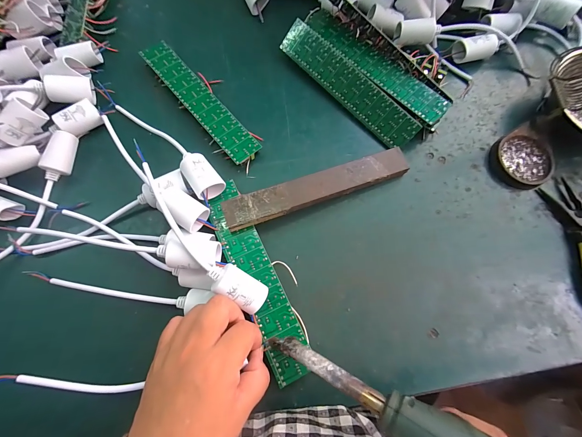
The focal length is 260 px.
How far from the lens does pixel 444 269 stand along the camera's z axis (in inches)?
11.07

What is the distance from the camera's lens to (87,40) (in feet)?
1.07

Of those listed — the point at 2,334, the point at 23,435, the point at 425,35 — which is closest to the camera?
the point at 23,435

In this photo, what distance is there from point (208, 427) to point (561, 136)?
17.81 inches

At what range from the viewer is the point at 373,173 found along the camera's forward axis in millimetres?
291

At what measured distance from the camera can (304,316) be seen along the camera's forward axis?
0.27m

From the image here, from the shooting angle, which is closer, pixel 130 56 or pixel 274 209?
pixel 274 209

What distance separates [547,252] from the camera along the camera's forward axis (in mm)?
290

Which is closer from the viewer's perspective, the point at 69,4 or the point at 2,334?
the point at 2,334

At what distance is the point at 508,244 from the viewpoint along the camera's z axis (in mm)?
288

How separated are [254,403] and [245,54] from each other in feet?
1.29

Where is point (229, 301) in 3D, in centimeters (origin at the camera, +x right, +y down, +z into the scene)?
(-5.0, 6.8, 21.6)

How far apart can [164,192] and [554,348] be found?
40.8 cm

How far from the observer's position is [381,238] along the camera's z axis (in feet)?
0.95

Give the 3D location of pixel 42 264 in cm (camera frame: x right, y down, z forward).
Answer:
(-25.9, 4.8, 27.6)

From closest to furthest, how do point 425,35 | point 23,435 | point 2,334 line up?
point 23,435
point 2,334
point 425,35

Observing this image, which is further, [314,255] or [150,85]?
[150,85]

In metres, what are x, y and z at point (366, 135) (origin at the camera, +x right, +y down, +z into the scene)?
(0.092, -0.101, 0.323)

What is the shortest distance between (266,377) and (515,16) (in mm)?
513

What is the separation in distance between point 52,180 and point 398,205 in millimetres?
383

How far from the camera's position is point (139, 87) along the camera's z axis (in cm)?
33.9

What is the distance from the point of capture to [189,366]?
0.18 metres

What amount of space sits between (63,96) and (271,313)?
33.7 centimetres
